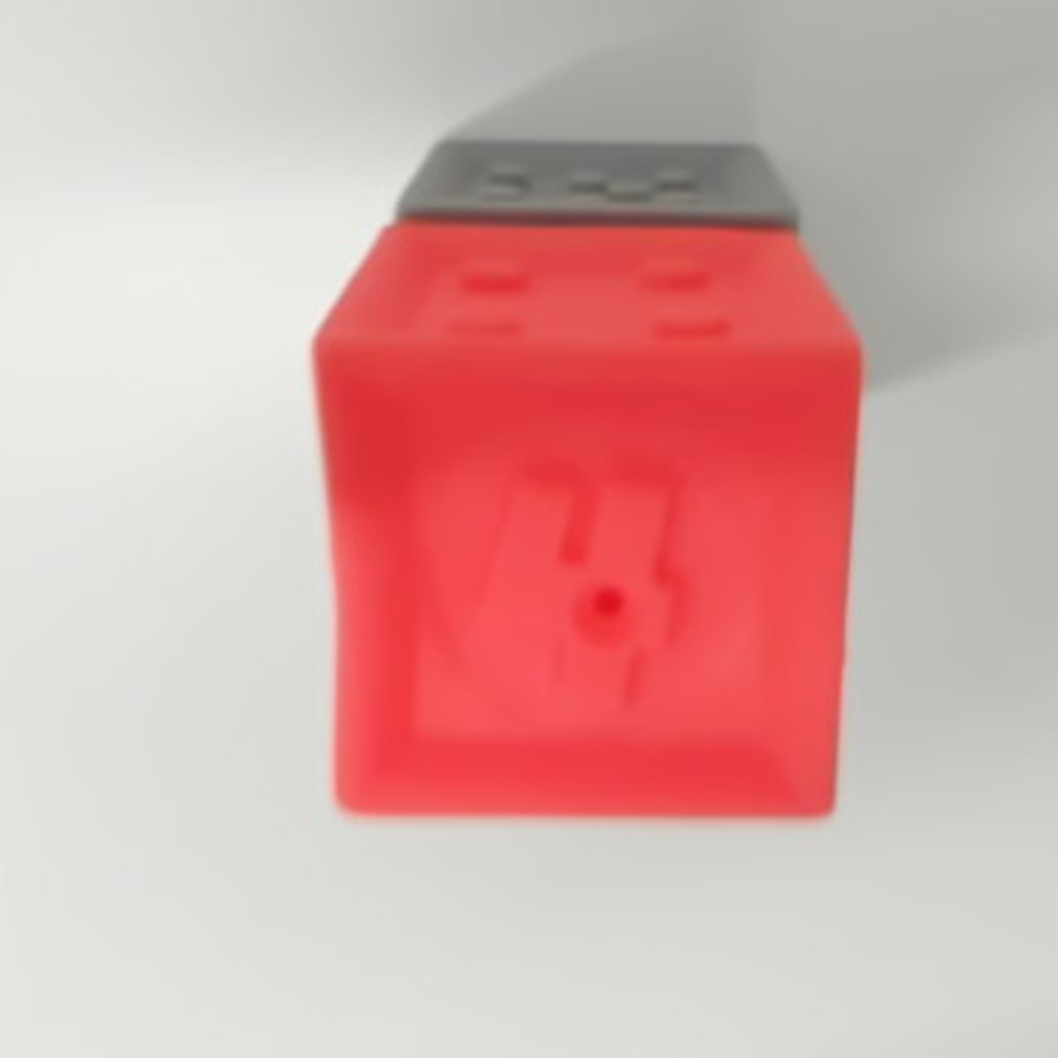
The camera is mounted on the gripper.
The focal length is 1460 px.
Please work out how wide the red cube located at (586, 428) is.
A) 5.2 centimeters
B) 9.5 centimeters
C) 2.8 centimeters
A) 5.2 centimeters
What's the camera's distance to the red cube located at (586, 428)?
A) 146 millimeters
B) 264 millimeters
A) 146 millimeters
